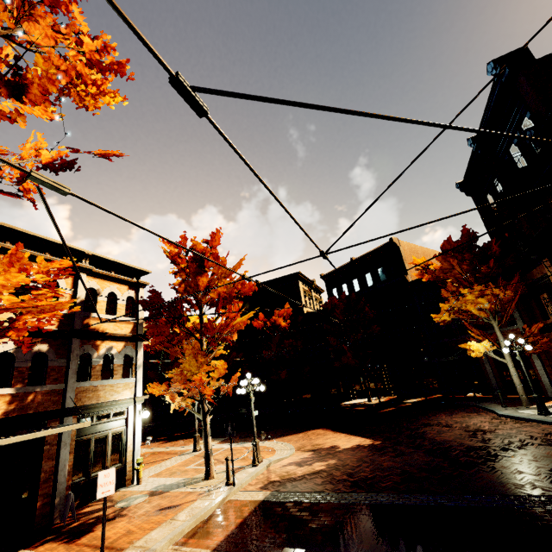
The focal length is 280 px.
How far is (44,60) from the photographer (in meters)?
5.90

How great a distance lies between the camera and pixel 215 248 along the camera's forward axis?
1159 centimetres

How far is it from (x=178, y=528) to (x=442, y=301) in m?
22.9

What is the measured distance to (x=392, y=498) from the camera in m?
7.44

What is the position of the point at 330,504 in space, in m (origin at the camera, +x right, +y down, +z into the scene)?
(1.52, 6.34, 7.67)

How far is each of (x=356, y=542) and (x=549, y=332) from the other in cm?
1708

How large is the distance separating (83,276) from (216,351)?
6.70m

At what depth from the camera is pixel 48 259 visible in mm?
10820

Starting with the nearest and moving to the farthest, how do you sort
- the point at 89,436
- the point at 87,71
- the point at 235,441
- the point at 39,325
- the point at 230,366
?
1. the point at 39,325
2. the point at 87,71
3. the point at 89,436
4. the point at 235,441
5. the point at 230,366

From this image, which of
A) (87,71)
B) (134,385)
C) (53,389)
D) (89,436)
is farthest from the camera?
(134,385)

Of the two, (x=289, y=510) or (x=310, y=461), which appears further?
(x=310, y=461)

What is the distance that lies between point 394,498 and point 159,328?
9.30 metres

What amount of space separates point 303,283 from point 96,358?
27657 mm

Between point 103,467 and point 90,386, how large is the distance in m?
3.23

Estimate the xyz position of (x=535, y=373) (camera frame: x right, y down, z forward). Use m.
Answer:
(16.18, 6.06, 17.23)

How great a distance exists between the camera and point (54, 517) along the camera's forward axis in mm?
8945

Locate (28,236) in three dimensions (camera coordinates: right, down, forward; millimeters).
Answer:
(-9331, -1482, 10422)

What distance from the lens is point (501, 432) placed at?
11586mm

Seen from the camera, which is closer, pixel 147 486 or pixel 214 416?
pixel 147 486

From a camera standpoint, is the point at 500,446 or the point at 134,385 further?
the point at 134,385

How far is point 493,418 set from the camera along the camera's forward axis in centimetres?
1394

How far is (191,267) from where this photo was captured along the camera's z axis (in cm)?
1173

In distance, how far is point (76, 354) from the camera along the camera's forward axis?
1083cm
